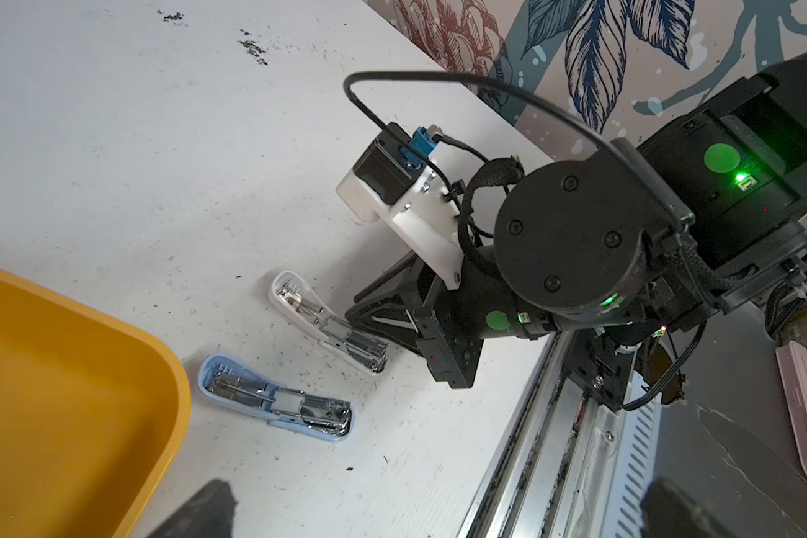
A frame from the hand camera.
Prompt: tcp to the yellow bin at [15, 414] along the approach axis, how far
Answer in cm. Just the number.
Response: 12.2

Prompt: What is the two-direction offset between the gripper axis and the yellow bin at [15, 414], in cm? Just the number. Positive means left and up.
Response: [24.4, -9.7]

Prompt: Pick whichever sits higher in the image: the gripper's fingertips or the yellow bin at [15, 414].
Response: the yellow bin at [15, 414]

